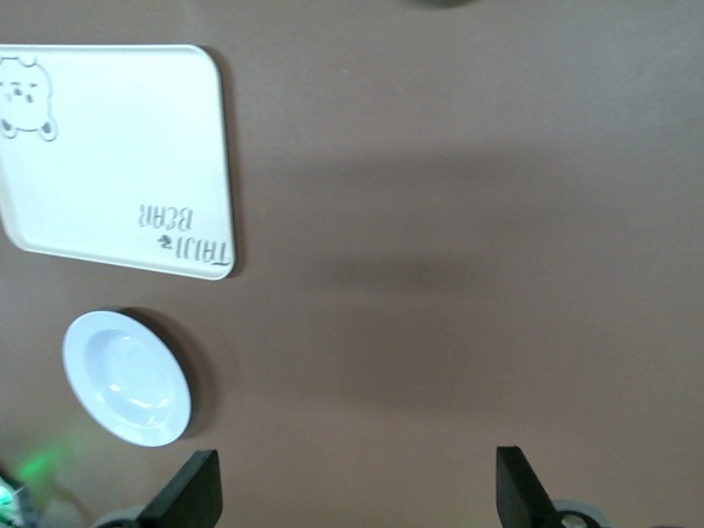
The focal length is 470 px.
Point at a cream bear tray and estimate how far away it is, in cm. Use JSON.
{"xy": [114, 173], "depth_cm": 58.7}
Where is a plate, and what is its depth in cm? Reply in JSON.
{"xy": [125, 376], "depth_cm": 70.1}
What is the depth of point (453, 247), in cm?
48.8
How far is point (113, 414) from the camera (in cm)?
71.5
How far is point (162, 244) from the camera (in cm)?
60.2
